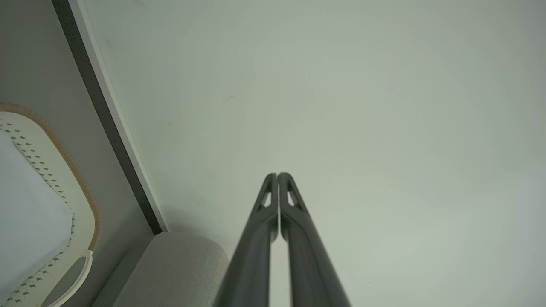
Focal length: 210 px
Estimate the real-world distance between the spot at pixel (x=179, y=217) and the spot at pixel (x=165, y=285). Tell me briefly.
Close to 29.6cm.
Distance of the spot at pixel (x=180, y=94) from the lens? Tell me briefly.
Depth: 54.4cm.
Give me the range from the camera to the spot at pixel (x=94, y=295). Tell me briefly.
Somewhere near 55.7cm.
Please tell me the depth of the spot at pixel (x=165, y=285) as seen from the camera. Tell me briefly.
Somewhere near 54.1cm.
